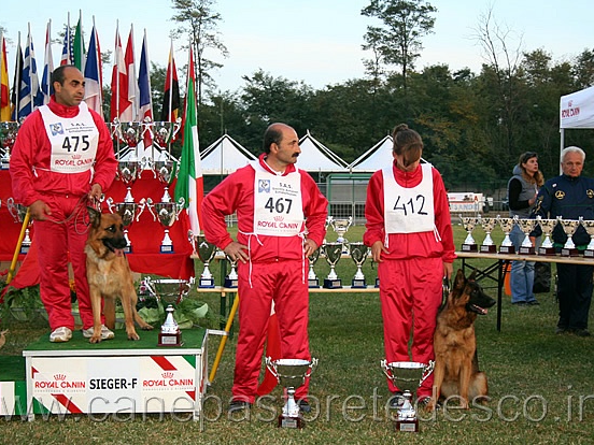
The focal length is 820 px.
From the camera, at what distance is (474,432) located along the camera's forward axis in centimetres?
468

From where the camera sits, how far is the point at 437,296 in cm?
521

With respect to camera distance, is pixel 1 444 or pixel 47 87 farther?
pixel 47 87

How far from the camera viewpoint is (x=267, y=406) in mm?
5234

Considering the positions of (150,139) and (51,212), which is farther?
(150,139)

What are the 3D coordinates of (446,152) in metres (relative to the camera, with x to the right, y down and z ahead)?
(8.13, -3.84, 44.91)

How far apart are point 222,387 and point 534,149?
4020 centimetres

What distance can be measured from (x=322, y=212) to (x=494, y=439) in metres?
1.69

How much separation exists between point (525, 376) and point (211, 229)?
2832 mm

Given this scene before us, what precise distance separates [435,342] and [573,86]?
44.9 meters

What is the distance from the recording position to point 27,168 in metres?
5.17

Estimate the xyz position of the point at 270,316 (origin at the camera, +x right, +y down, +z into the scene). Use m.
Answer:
(-0.17, 0.61, 5.30)

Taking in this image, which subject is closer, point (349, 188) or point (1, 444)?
point (1, 444)

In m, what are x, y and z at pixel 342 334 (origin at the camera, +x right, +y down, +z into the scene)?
(0.46, 1.13, 8.30)

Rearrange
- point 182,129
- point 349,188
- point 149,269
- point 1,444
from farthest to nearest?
point 349,188 > point 182,129 > point 149,269 > point 1,444

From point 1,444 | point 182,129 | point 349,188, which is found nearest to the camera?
point 1,444

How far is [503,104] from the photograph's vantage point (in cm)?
4613

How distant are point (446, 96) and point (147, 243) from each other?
1604 inches

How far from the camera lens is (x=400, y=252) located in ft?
16.9

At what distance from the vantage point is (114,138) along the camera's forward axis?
8863 mm

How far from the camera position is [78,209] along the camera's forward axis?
5.29m

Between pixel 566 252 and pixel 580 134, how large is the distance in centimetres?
3761

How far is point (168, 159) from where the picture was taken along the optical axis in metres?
8.67
